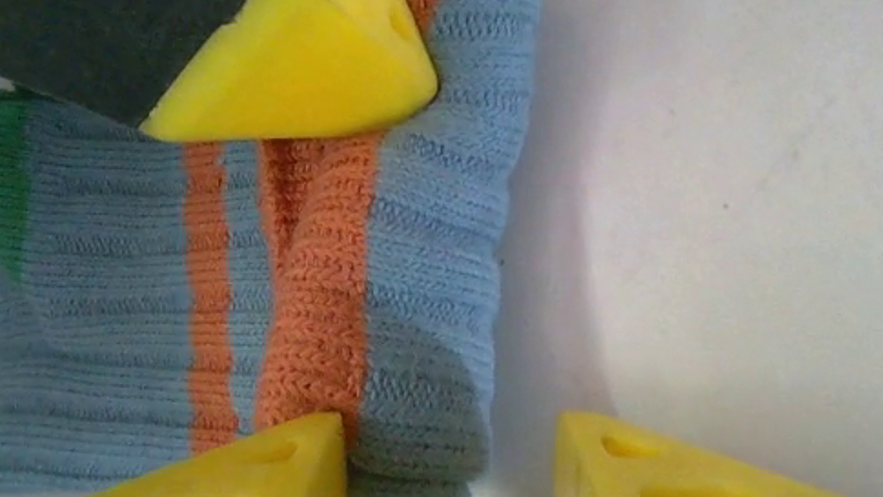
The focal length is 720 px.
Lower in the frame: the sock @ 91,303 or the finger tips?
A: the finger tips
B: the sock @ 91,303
A

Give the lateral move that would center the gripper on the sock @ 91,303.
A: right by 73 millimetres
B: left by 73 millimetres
B

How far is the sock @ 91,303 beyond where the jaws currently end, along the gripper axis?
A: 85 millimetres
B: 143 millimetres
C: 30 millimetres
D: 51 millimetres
D

